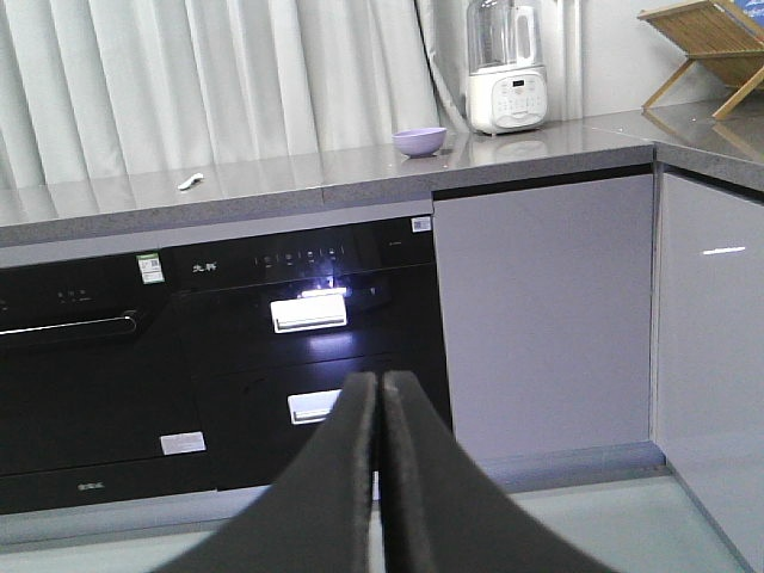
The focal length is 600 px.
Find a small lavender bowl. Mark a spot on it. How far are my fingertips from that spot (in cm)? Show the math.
Where the fingertips would meet: pixel (382, 415), depth ≈ 12.0 cm
Small lavender bowl: pixel (423, 142), depth ≈ 140.1 cm
Ahead = object depth − fingertip depth = 140.1 − 12.0 = 128.1 cm
Right of the fingertips ≈ 9.6 cm
Down from the fingertips ≈ -32.0 cm
Total distance = √(ahead² + right² + down²) = √(128.1² + 9.6² + (-32.0)²) = 132.4 cm
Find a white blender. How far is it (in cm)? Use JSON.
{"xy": [507, 72], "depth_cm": 159.1}
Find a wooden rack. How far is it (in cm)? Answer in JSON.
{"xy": [718, 36], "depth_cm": 144.0}
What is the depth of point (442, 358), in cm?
137.5
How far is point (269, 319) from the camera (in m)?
1.334
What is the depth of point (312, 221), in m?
1.263
